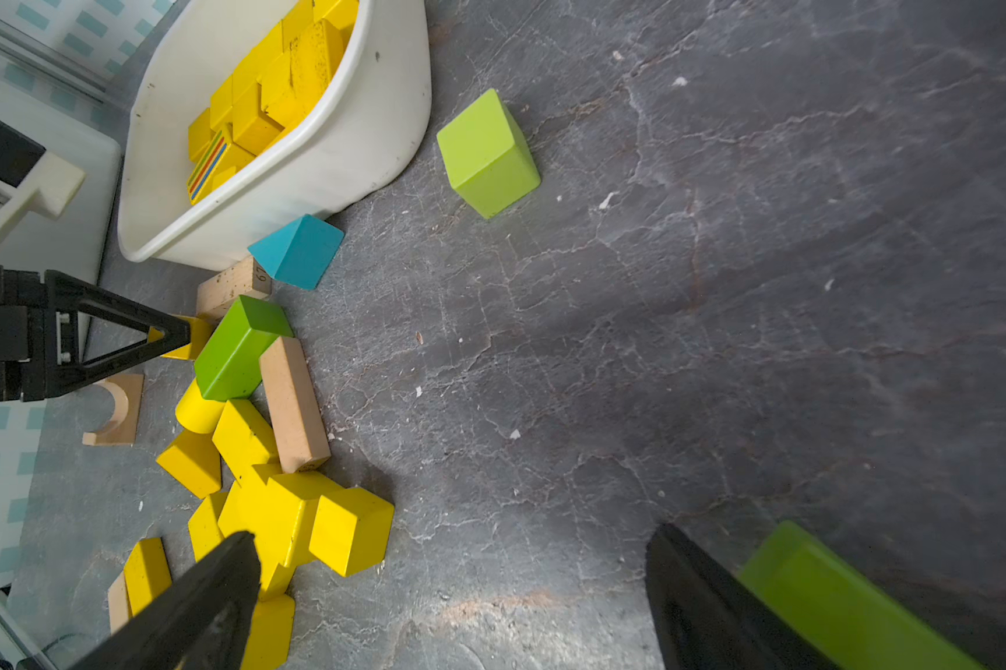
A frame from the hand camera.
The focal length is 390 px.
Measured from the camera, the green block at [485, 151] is 156 mm away.
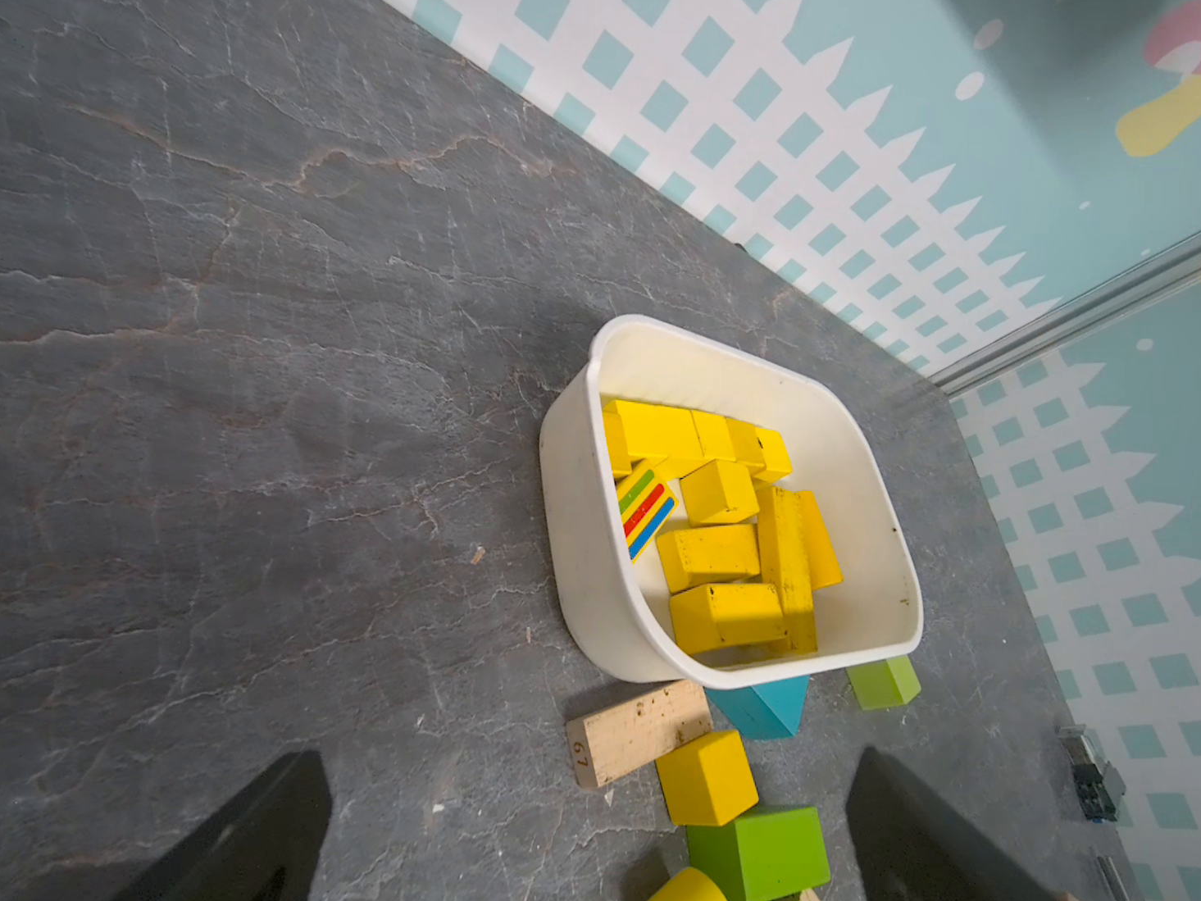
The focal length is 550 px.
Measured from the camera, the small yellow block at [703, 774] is 233 mm away.
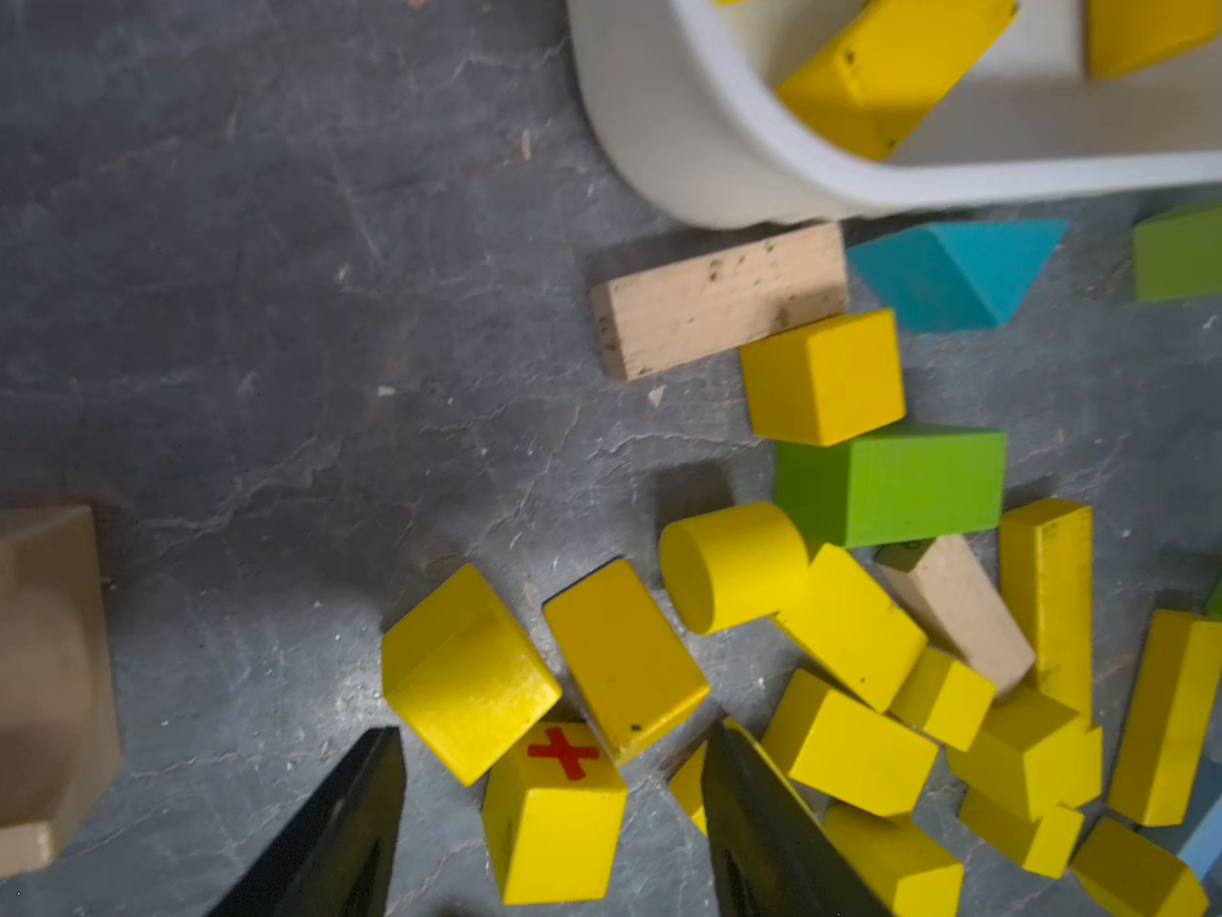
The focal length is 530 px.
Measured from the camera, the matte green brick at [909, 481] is 150 mm away.
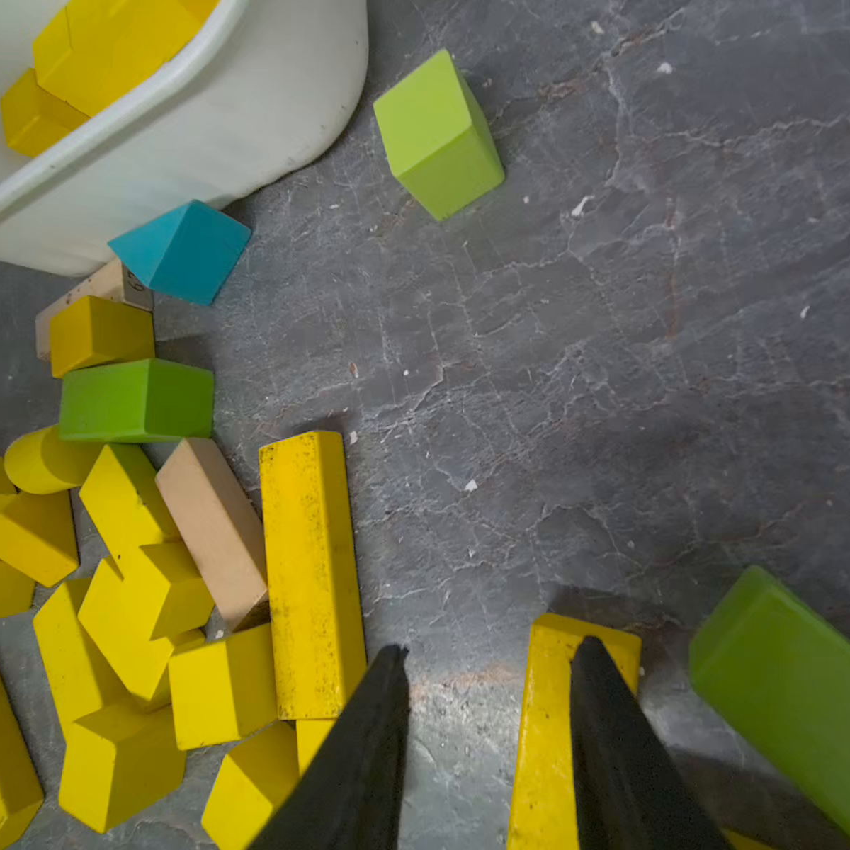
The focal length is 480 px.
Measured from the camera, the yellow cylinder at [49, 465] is 219 mm away.
